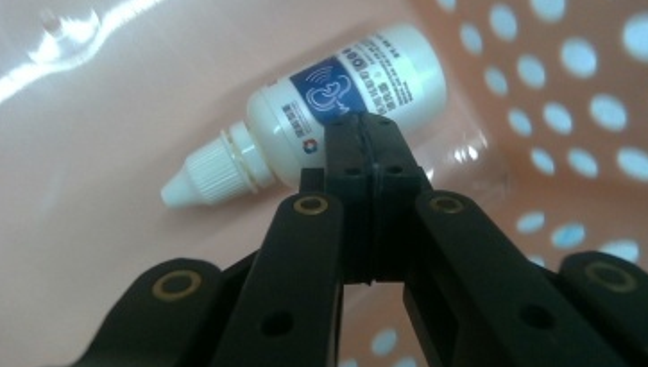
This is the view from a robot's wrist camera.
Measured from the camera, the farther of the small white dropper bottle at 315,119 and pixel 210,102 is pixel 210,102.
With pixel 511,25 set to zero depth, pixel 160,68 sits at 25 millimetres.
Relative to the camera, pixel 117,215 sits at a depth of 125 millimetres.
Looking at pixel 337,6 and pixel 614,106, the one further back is pixel 337,6.
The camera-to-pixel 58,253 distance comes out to 124 millimetres.
